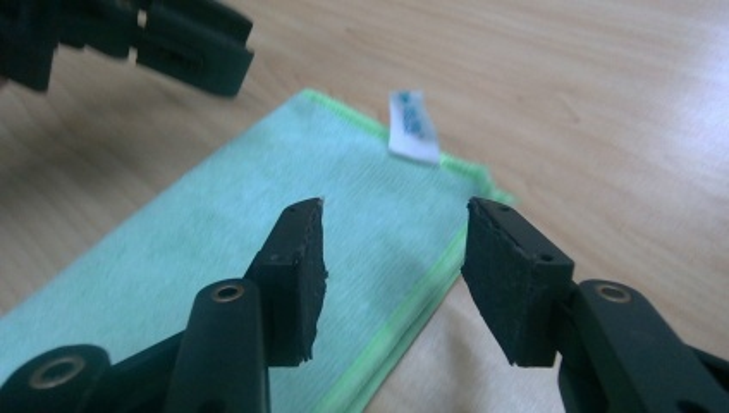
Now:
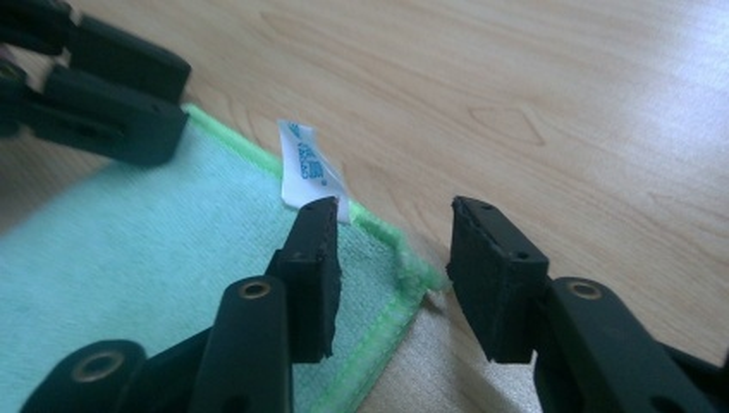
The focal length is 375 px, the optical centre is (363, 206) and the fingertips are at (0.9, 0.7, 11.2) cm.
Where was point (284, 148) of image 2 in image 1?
[392, 112]
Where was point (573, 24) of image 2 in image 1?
[601, 36]
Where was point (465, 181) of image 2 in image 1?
[518, 146]
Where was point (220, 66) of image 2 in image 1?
[319, 66]
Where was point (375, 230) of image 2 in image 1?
[459, 168]
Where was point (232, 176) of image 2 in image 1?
[346, 136]
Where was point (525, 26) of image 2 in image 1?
[561, 38]
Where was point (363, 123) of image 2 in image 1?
[437, 106]
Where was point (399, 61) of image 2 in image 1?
[462, 63]
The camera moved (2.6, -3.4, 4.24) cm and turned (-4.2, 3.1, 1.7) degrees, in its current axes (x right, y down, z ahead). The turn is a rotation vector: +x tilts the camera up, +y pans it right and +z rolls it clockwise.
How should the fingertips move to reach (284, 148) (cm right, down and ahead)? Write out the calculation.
Match in image 1: (392, 112)
Lens distortion: small
With the camera's turn undone = (392, 112) rotated by (4.2, -3.1, -1.7) degrees = (369, 82)
Disparity in x = 369 - 284 = 85 px
Pixels from centre = 369 - 363 = 6 px
Depth = (focal length × move right - pixels from centre × move ahead) / disparity = (375 × 2.6 - 6 × 4.24) / 85 = (975 - 25.44) / 85 = 949.56 / 85 = 11.2 cm
Right of the camera = (x - centre x) × depth / focal length = (284 - 363) × 11.2 / 375 = -2.4 cm
Down from the camera = (y - centre y) × depth / focal length = (148 - 206) × 11.2 / 375 = -1.7 cm
Offset = (right, down, depth) - fingertips = (-2.4, -1.7, 11.2) - (0.9, 0.7, 11.2) = (-3.3, -2.4, 0.0) cm
Between the fingers? no
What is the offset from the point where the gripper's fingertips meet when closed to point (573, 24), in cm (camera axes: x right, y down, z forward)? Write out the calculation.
Match in image 1: (601, 36)
Lens distortion: small, but the shift is too small to rely on once the turn is undone
Depth ≈ 17.4 cm
Right of the camera = (x - centre x) × depth / focal length = (573 - 363) × 17.4 / 375 = 9.7 cm
Down from the camera = (y - centre y) × depth / focal length = (24 - 206) × 17.4 / 375 = -8.4 cm
Offset = (right, down, depth) - fingertips = (9.7, -8.4, 17.4) - (0.9, 0.7, 11.2) = (8.8, -9.1, 6.2) cm
Between the fingers? no
